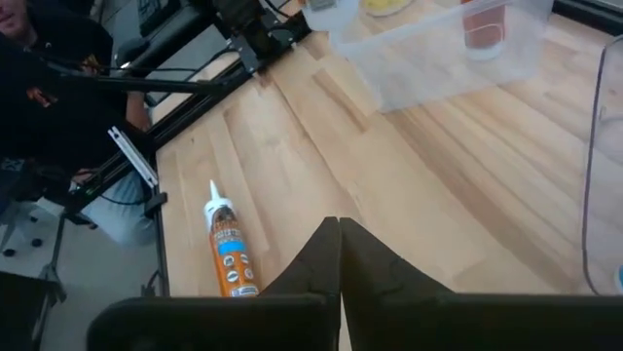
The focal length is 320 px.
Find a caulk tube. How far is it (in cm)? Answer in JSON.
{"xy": [232, 262], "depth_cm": 43.5}
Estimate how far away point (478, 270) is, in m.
0.337
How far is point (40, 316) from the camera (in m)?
1.964
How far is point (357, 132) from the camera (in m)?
0.501
